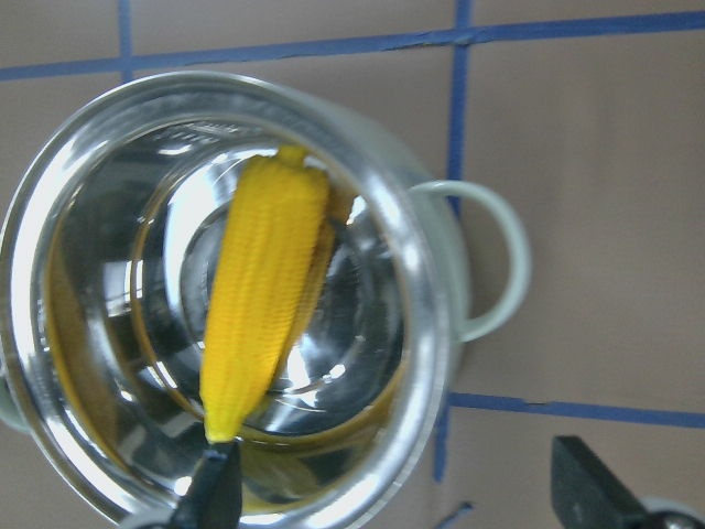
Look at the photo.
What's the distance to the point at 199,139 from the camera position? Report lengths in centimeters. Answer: Relative to the camera, the point at 199,139 sits at a depth of 29.0 centimeters.
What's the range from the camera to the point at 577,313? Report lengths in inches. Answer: Relative to the camera, the point at 577,313 sits at a depth of 13.2 inches.
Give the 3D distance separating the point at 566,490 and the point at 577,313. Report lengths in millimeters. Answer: The real-world distance between the point at 566,490 and the point at 577,313 is approximately 220 millimeters.
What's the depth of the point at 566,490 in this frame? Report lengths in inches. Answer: The point at 566,490 lies at roughly 5.3 inches from the camera.
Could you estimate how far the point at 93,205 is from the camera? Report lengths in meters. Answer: The depth of the point at 93,205 is 0.295 meters.
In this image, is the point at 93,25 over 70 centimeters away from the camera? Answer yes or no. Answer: no
